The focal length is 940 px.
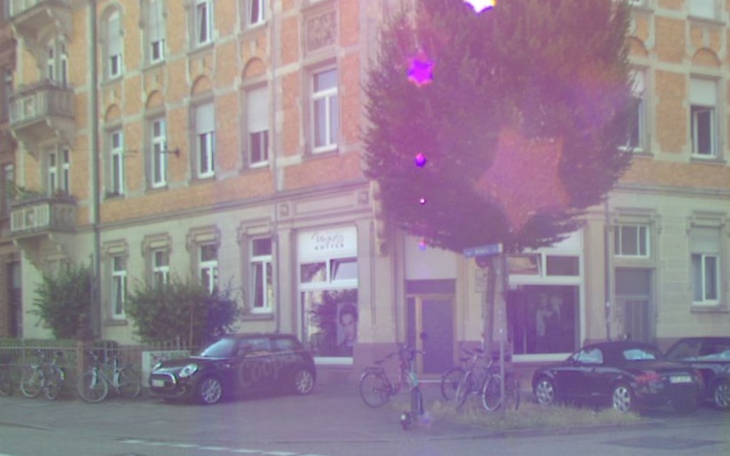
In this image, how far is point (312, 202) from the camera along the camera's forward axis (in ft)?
81.4

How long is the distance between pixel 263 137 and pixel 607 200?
40.7 feet

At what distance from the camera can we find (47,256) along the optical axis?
114 ft

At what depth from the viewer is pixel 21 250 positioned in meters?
34.7

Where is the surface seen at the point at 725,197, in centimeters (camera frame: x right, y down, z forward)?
(1003, -83, 2593)

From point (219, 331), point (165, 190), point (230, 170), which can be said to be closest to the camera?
point (219, 331)

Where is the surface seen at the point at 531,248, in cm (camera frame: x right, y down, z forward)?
(304, 37, 1708)

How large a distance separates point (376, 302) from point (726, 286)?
1025 cm

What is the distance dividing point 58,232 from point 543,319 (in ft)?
57.5

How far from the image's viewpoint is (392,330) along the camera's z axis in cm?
2284

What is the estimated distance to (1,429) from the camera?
17.4 meters

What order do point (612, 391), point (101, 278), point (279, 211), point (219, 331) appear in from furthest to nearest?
1. point (101, 278)
2. point (279, 211)
3. point (219, 331)
4. point (612, 391)

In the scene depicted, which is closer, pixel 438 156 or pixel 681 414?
pixel 438 156

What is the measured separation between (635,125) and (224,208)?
542 inches

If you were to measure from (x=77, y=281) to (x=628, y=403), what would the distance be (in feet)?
69.1

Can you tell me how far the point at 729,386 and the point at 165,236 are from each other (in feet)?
58.3

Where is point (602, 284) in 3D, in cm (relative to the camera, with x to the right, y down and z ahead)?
(611, 139, 2389)

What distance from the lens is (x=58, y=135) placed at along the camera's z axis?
109 feet

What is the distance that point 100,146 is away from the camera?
32644 mm

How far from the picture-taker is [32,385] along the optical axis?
73.0 feet

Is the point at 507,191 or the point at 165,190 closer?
the point at 507,191

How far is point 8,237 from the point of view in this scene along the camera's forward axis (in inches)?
1360
